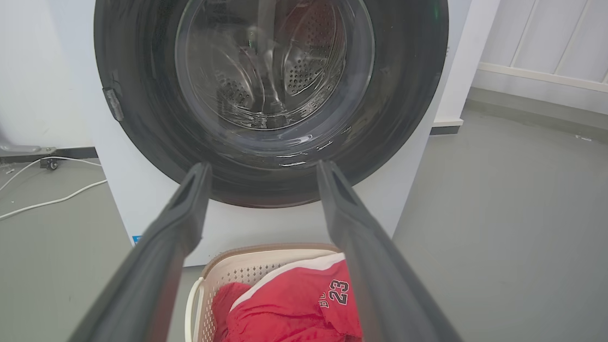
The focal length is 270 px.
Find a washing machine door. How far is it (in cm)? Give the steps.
Position in the image: (136, 71)
Endpoints: (102, 84), (436, 84)
Size in the image = 436 - 102 = 334 px
True size ≈ 48.3 cm
Depth = focal length × true size / size in the image = 270 × 48.3 / 334 = 39.0 cm
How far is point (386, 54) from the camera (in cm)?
39.6
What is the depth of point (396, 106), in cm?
42.7
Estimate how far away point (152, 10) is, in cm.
34.1
